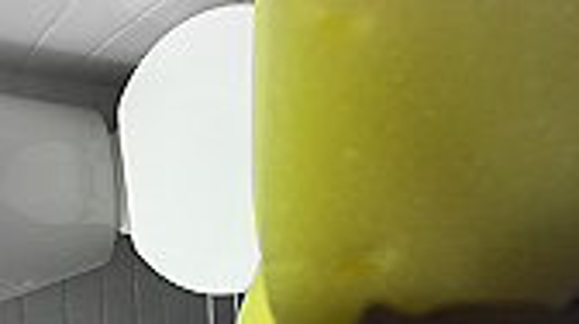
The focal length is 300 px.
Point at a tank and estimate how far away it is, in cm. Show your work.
Pixel: (53, 191)
Edges: (58, 105), (58, 280)
Span in pixels = 280 - 105 = 175 px
Actual span ≈ 34.0 cm
Distance from the camera = focal length * actual span / span in pixels = 300 * 34.0 / 175 = 58.3 cm
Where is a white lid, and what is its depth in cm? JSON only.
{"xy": [184, 174], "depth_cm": 31.2}
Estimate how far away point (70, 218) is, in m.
0.569
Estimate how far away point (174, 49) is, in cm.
30.7
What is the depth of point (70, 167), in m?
0.578
